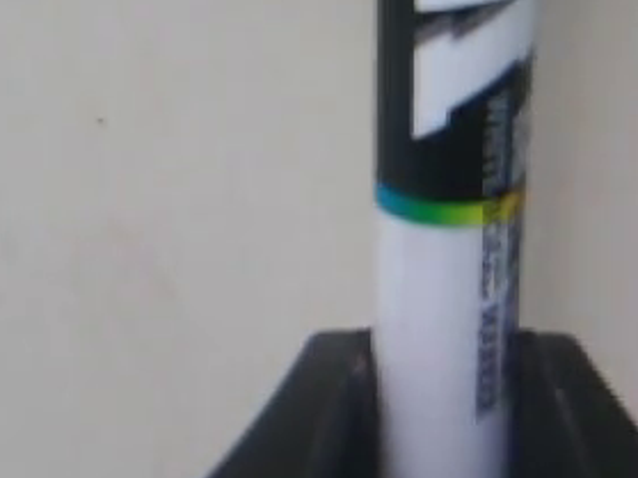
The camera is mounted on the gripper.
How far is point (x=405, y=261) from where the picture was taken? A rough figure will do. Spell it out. ten centimetres
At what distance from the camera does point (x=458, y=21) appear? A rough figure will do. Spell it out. eight centimetres
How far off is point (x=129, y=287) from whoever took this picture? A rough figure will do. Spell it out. seventeen centimetres
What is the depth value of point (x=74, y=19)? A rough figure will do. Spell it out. fifteen centimetres
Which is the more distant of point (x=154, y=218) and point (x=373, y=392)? point (x=154, y=218)
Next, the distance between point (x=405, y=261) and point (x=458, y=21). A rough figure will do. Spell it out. two centimetres
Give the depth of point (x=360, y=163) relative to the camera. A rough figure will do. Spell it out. fifteen centimetres
